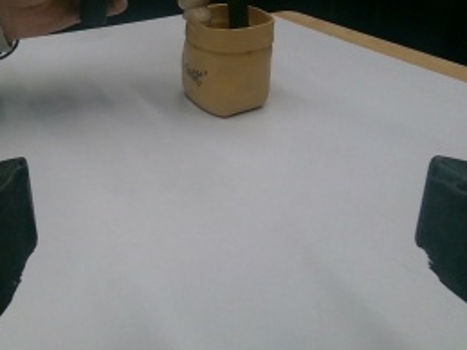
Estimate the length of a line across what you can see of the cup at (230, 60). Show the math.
Physical size ≈ 7.5 cm
Opposite edges: (182, 57), (268, 63)
Size in pixels = √((268 - 182)² + (63 - 57)²) = 86 px
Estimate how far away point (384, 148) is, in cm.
29.7
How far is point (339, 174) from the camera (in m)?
0.272
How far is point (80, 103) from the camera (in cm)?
36.5
